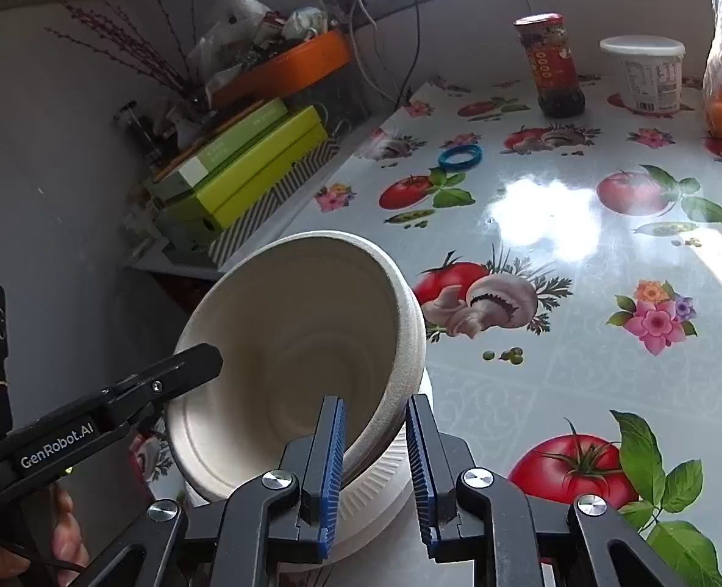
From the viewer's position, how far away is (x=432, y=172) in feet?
1.40

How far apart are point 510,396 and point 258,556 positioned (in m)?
0.17

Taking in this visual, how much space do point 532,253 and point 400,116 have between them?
40.6cm

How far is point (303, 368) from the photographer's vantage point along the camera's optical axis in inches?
7.83

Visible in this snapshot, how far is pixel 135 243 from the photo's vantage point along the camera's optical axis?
0.95 meters

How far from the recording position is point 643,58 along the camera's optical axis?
27.0 centimetres

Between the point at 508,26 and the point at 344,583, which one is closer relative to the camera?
the point at 344,583

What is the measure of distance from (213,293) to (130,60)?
0.91 m

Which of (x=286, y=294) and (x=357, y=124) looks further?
(x=357, y=124)

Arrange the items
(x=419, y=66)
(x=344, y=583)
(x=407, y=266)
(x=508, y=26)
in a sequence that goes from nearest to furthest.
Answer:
(x=344, y=583), (x=407, y=266), (x=508, y=26), (x=419, y=66)

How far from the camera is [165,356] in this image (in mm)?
1085

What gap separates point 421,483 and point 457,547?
19 millimetres

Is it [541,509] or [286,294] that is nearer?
[541,509]

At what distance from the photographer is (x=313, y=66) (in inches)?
23.14

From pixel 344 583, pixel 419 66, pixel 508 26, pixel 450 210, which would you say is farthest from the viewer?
pixel 419 66

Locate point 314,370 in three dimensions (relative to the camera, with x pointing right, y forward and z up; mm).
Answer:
(-25, 196, -41)

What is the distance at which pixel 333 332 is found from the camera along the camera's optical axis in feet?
0.64

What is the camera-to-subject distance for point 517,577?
4.5cm

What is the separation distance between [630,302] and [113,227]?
118.0 centimetres

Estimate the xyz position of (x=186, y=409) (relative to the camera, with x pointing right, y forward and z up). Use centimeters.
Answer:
(-8.5, 16.2, -5.5)

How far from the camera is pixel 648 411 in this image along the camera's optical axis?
14.3cm

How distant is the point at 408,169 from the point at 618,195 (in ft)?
0.87

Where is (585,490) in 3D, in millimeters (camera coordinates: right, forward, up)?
(106, 135, -92)
